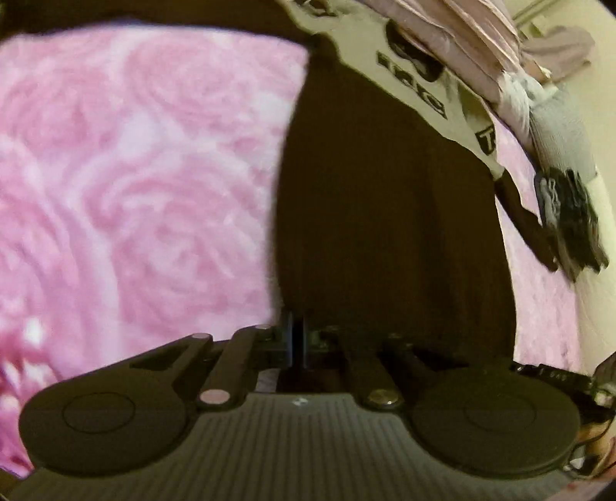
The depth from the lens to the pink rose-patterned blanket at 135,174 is 15.2 centimeters.
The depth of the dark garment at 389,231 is 23.7 centimeters.
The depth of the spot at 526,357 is 33.3 centimeters.
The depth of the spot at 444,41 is 47.8 centimeters.
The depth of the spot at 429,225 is 27.0 centimeters.
